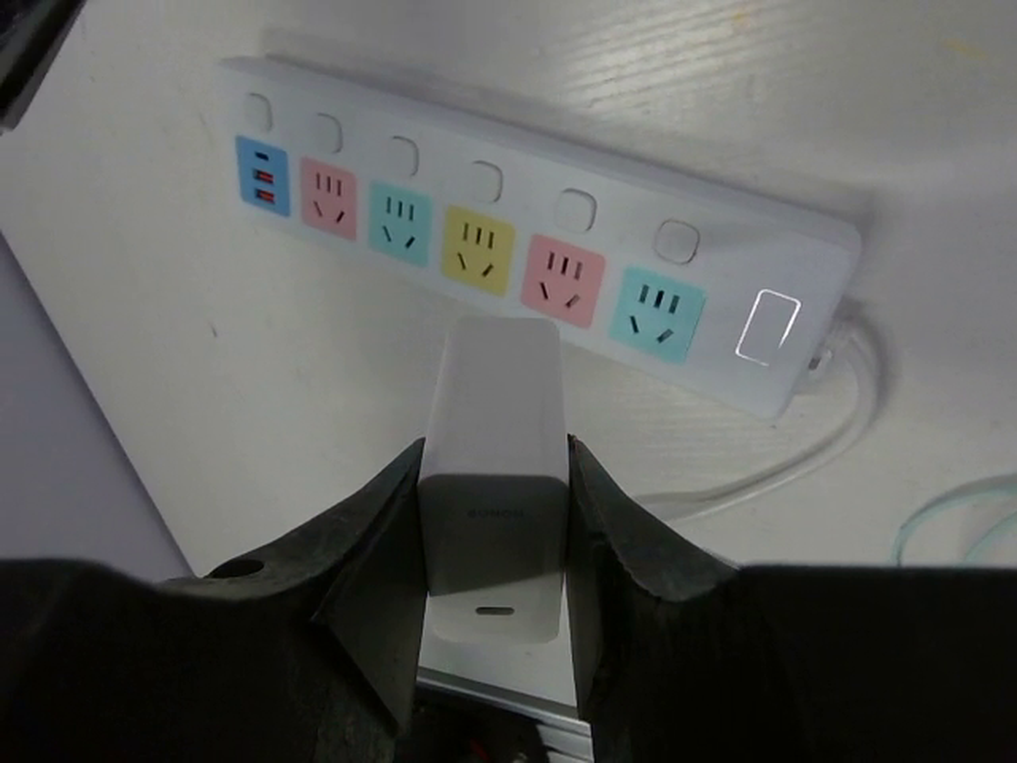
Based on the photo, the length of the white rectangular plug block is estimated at 8cm.
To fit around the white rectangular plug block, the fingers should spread 3cm.
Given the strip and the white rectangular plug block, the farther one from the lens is the strip.
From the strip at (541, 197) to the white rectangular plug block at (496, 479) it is 16cm.
